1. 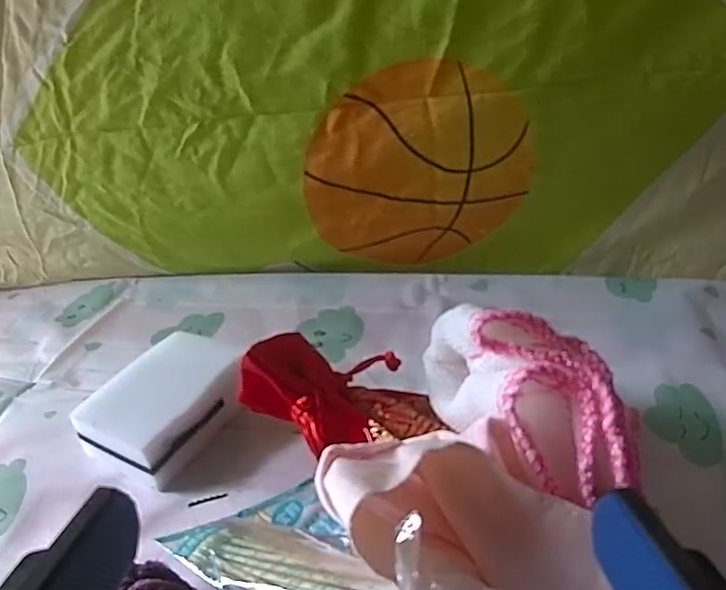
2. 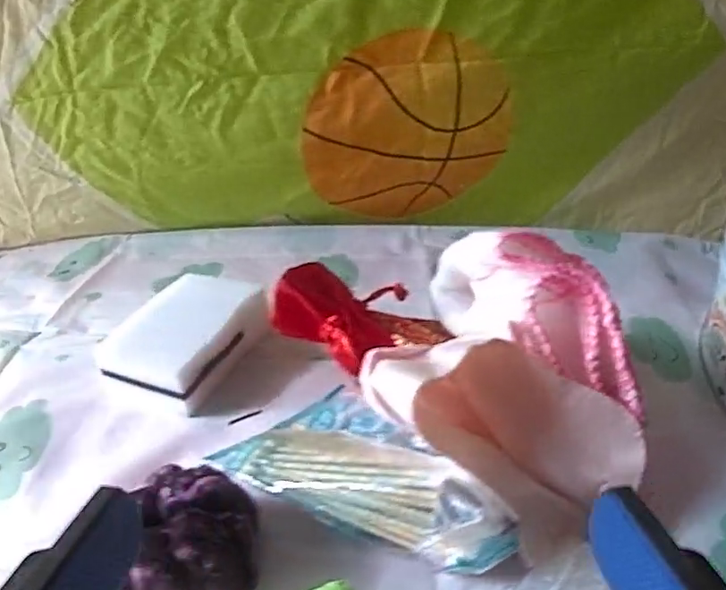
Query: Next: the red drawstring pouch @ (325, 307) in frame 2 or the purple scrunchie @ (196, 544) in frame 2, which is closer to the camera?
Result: purple scrunchie
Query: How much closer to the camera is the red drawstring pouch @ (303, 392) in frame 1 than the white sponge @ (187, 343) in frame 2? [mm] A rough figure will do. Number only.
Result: 42
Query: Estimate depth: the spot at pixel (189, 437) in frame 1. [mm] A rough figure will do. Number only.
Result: 238
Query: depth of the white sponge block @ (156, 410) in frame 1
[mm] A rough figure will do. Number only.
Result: 236
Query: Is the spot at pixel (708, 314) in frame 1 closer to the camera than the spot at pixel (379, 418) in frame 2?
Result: No.
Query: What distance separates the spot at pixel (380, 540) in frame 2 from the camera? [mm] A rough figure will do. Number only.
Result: 175
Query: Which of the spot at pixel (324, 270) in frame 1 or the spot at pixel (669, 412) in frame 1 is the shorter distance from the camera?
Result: spot at pixel (669, 412) in frame 1
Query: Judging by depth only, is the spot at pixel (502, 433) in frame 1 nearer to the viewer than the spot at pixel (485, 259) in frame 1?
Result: Yes.
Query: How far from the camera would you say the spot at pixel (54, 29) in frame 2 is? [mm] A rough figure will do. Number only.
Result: 322
